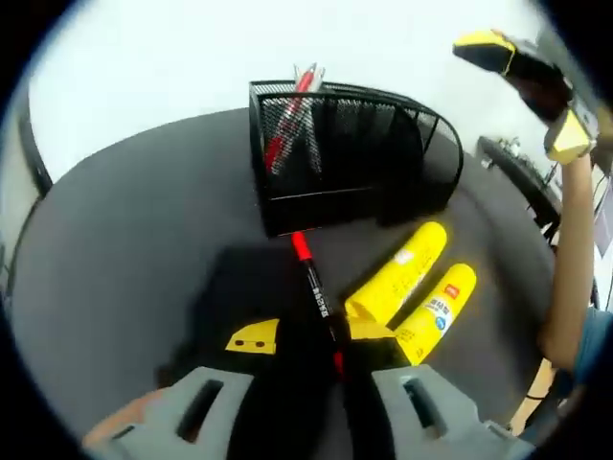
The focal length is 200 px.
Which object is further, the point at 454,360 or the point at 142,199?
the point at 142,199

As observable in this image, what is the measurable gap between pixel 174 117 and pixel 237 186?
35.9cm

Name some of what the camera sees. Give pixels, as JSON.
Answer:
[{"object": "dark counter", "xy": [124, 230]}, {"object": "black mesh holder", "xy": [354, 153]}]

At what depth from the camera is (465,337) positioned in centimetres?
11.3

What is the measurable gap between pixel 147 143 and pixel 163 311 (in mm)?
363

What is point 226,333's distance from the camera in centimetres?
11.0

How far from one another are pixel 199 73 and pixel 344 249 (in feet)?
1.538

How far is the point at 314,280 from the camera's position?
13.8 cm

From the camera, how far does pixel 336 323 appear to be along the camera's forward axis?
11.8cm

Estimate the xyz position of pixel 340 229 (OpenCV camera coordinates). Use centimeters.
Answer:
(2.6, -0.1, 17.6)

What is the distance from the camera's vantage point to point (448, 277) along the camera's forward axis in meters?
0.128

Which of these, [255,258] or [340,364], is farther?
[255,258]

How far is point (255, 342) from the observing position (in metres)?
0.080

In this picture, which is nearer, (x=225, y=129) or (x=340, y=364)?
(x=340, y=364)

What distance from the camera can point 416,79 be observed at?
449mm

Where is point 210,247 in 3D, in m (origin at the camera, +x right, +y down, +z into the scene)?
(-0.082, 0.014, 0.151)

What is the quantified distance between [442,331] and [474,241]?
0.491ft

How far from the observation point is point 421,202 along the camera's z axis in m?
0.199
